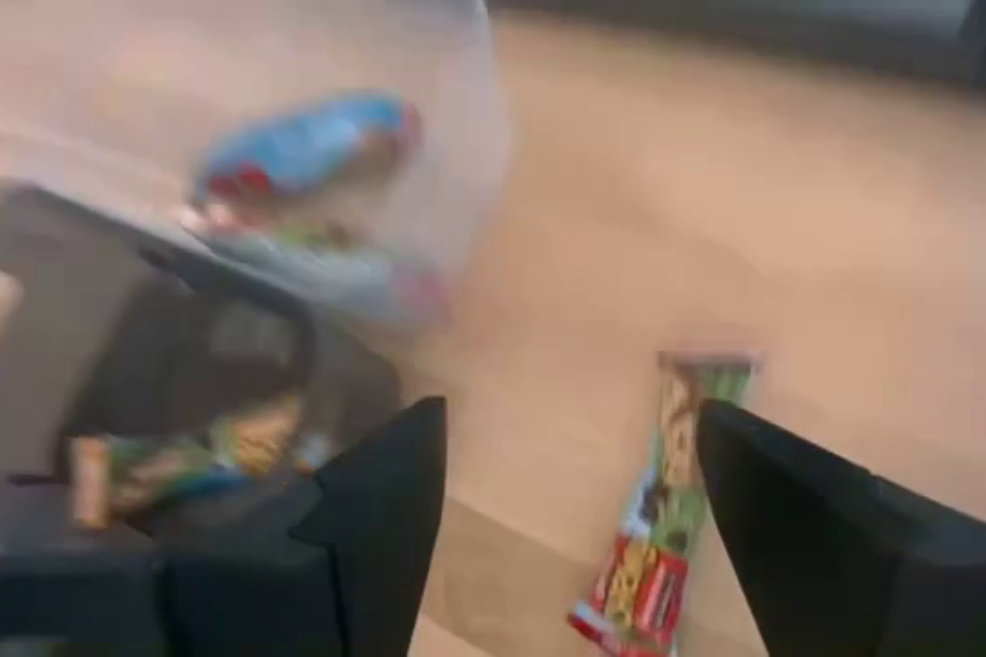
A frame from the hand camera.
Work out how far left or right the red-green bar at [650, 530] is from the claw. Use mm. Right by 37 mm
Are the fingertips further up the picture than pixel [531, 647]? Yes
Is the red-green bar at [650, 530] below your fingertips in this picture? Yes
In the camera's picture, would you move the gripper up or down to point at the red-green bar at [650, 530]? Down
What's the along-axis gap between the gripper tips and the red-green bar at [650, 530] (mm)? ~92 mm
